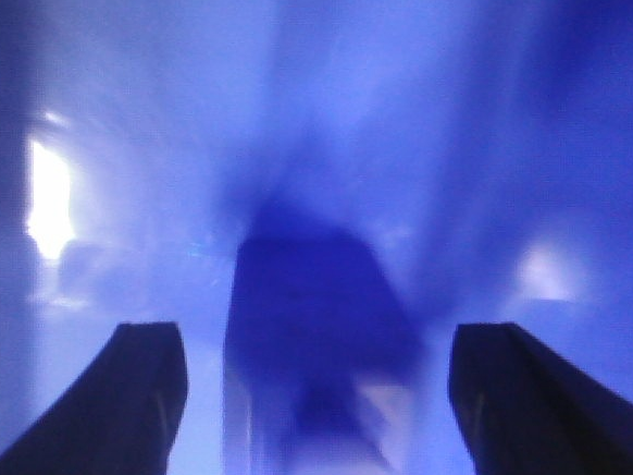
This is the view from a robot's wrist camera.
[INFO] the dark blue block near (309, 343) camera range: 10 cm
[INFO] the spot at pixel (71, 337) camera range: 17 cm
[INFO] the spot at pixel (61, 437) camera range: 7 cm
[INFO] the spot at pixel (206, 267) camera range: 17 cm
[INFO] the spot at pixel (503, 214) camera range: 18 cm
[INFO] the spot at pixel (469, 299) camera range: 18 cm
